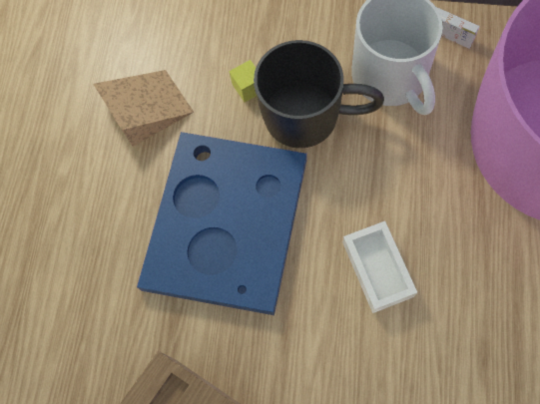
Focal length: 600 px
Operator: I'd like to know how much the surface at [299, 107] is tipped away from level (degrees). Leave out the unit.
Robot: 0
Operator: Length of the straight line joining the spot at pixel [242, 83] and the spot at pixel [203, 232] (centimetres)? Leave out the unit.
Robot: 15.8
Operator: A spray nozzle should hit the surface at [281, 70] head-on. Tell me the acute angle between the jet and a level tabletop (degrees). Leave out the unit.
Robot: 3
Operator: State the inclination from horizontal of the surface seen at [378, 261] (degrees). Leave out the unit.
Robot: 0
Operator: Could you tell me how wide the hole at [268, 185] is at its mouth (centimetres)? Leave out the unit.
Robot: 2.4
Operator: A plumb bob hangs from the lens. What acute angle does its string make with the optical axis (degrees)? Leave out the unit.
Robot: 22
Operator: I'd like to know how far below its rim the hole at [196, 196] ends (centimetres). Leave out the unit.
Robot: 0.7
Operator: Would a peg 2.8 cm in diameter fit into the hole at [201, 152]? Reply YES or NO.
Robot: NO
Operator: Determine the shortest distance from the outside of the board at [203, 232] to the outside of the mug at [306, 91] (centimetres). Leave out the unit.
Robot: 0.9
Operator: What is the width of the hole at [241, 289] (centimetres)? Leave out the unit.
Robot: 0.8
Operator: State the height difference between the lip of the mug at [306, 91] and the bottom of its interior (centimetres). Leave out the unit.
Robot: 6.5
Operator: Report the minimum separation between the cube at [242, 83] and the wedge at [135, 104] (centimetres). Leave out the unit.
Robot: 5.0
